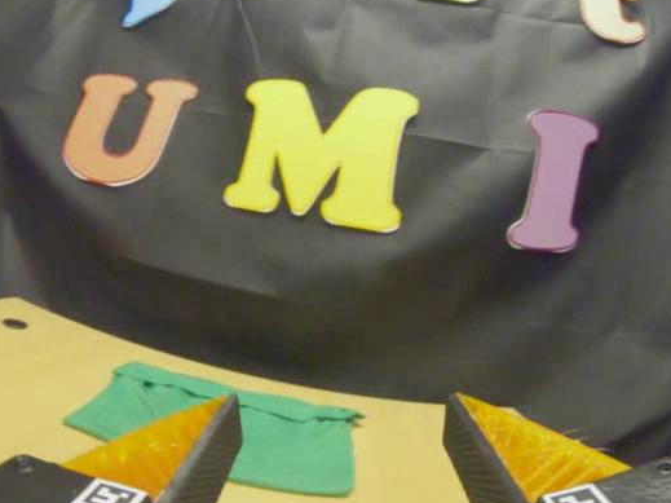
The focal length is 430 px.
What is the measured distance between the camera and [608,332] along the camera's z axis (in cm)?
69.3

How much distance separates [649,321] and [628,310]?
6.0cm

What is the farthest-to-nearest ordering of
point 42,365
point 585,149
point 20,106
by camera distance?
1. point 20,106
2. point 585,149
3. point 42,365

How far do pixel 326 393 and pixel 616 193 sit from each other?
28.71 inches

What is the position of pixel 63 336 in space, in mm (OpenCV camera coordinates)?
(-533, 201, 675)

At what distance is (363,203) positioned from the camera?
29.84 inches

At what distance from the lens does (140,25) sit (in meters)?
0.831

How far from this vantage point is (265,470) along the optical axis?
435 millimetres

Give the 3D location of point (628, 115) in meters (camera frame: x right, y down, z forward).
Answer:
(0.623, -0.313, 0.672)

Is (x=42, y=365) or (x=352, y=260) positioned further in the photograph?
(x=352, y=260)

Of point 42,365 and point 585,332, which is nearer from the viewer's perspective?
point 42,365

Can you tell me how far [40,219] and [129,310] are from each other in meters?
0.346

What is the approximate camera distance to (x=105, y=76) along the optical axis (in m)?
0.815

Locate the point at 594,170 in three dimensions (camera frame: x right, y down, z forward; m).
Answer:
(0.514, -0.174, 0.694)

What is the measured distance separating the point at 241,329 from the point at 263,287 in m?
0.108

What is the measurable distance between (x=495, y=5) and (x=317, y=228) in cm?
71.0

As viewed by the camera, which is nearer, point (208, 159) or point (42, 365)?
point (42, 365)

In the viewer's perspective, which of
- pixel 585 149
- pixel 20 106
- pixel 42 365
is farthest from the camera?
pixel 20 106

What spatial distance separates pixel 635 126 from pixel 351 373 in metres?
0.837

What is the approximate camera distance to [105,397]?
0.501 m

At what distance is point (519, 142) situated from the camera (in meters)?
0.714

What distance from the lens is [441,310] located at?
0.760 meters

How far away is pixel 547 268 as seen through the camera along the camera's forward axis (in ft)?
2.387
